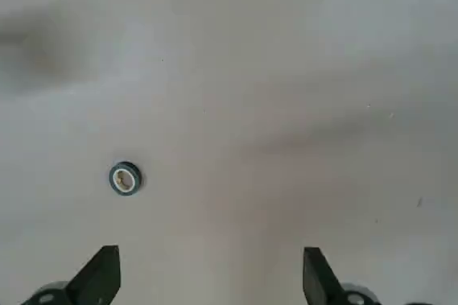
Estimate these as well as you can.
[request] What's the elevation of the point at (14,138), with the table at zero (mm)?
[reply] 0
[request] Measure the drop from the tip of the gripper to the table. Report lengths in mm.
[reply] 369
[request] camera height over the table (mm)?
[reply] 508
